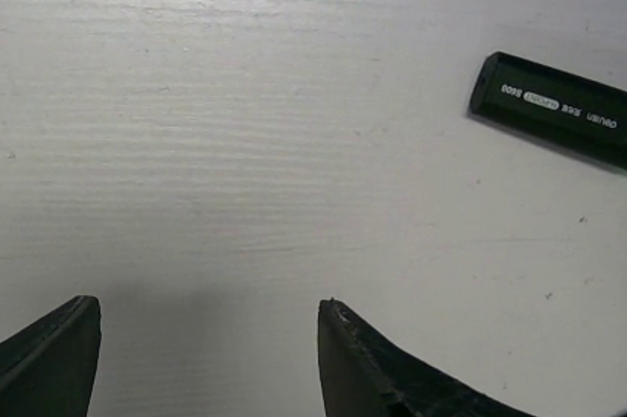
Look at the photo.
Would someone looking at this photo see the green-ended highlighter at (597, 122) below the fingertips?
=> No.
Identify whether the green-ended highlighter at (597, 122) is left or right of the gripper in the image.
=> Right, that's it.
